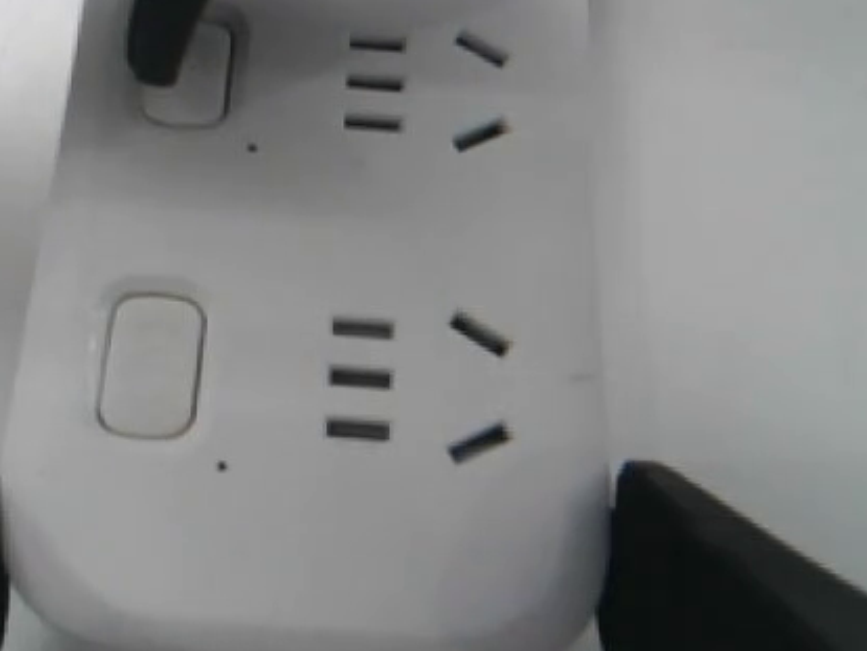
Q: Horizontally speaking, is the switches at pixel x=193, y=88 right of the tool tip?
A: nope
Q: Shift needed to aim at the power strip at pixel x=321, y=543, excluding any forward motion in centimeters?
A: 0.1 centimetres right, 1.4 centimetres up
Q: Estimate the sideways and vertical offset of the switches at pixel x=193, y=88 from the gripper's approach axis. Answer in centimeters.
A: 1.4 centimetres left, 5.4 centimetres up
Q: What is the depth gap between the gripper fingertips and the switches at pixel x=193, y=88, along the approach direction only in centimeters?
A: approx. 2.2 centimetres
